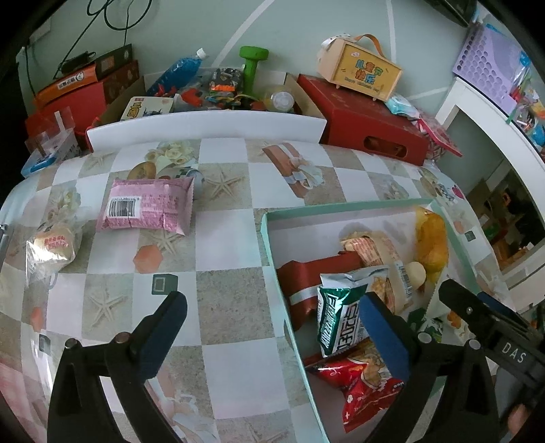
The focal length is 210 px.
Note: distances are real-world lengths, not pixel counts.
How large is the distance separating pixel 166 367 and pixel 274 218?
6.60 inches

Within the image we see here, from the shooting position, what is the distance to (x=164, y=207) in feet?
0.559

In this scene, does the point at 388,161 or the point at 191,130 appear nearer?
the point at 191,130

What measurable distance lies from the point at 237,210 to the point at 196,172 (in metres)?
0.071

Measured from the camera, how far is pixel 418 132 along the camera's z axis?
0.428 m

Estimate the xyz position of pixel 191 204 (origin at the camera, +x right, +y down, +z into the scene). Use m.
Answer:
(-0.078, -0.029, 0.192)

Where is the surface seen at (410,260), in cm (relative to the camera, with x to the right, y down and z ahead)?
(18.0, 3.3, 22.8)

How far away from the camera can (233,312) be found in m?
0.167

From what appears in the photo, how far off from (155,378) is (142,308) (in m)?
0.063

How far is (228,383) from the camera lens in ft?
0.438

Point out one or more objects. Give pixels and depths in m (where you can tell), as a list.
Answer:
- red carton (367,119): 0.363 m
- clear-wrapped bun (51,246)
- green-white pack (337,320): 0.127 m
- red pack (361,385): 0.105 m
- yellow carry box (361,73): 0.389 m
- shallow mint-rimmed box (341,207): 0.219 m

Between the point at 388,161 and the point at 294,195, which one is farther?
the point at 388,161

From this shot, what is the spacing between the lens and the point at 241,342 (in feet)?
0.508

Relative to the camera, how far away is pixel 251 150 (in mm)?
265

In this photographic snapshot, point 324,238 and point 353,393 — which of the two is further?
point 324,238

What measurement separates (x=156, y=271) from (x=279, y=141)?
24.2cm

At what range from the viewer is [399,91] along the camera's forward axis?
0.509 metres

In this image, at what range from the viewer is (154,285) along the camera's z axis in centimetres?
16.4
